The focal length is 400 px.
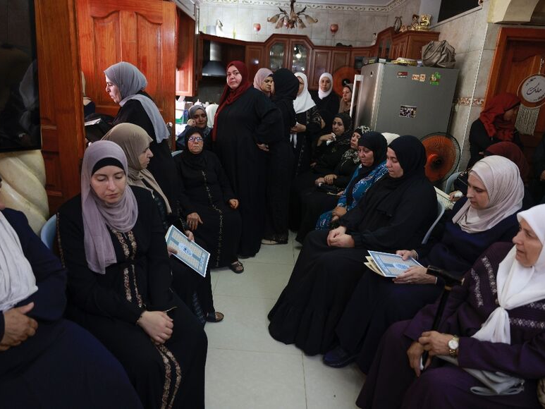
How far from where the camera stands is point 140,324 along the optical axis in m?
1.52

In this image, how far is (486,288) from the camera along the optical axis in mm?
1549

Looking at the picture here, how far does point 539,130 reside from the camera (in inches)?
156

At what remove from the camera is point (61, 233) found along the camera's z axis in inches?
60.9

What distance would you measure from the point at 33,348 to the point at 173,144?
307 cm

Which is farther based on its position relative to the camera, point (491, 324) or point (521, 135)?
point (521, 135)

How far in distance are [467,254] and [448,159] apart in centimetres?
210

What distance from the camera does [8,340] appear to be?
1202mm

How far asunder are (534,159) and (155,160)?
321 cm

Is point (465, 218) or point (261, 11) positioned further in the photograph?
point (261, 11)

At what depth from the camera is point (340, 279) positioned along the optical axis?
2.19m

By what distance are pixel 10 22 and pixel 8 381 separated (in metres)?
1.33

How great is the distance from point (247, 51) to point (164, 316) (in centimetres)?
656

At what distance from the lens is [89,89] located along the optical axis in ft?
12.2

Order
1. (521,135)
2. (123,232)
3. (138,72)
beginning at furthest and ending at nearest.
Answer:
(521,135) > (138,72) > (123,232)

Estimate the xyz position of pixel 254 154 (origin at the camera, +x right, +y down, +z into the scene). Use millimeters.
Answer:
(-151, -429, 3369)

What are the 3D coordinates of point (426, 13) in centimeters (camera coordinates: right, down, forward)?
(204, -253, 527)

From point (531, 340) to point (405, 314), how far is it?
0.61 meters

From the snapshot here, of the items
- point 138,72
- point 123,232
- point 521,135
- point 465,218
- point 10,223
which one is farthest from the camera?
point 521,135

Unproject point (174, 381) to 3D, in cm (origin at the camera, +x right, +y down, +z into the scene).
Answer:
(-37, 66, 147)

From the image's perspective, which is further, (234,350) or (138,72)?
(138,72)

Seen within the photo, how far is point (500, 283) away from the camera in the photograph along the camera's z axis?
4.83ft

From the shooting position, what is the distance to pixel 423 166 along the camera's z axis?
91.9 inches
